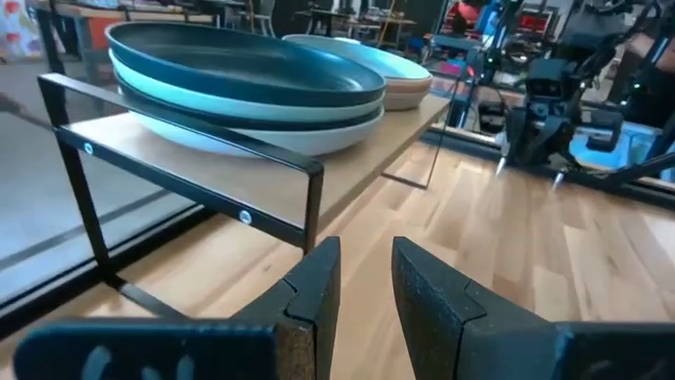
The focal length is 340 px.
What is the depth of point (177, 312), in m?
0.282
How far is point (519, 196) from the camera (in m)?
0.578
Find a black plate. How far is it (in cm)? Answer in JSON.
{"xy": [222, 62], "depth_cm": 30.3}
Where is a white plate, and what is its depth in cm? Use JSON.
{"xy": [214, 105], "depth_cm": 17.6}
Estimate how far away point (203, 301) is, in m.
0.299
